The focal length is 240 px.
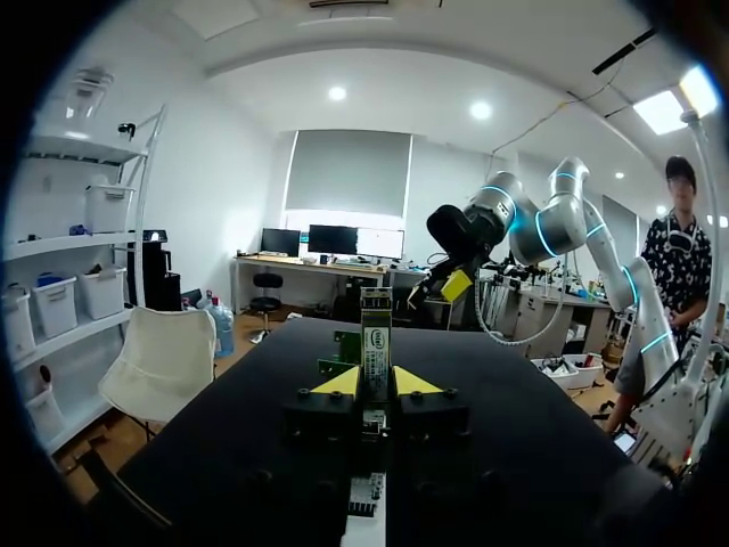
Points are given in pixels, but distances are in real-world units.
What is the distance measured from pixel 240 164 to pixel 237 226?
762 millimetres

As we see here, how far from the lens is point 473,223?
378mm

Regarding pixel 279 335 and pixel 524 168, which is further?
pixel 524 168

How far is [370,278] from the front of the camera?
2515mm

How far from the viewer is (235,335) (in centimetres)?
205.5

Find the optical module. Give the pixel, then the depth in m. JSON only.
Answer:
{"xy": [376, 333], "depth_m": 0.116}

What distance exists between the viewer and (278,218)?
10.251 ft

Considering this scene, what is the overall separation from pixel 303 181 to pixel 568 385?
12.482 feet

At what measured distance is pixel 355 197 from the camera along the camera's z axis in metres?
3.007

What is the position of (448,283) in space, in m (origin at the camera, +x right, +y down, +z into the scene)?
(0.095, 0.006, 0.303)

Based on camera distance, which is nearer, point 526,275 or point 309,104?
point 526,275

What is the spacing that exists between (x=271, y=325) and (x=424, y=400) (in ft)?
8.847

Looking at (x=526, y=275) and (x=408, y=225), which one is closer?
(x=526, y=275)

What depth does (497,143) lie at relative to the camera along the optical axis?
8.264ft

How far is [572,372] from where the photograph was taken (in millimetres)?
1369

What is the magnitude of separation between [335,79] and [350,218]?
1.767m

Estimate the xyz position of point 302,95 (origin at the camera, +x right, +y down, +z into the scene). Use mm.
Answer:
(-806, -2024, 1980)

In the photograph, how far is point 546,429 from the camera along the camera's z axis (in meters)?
0.259
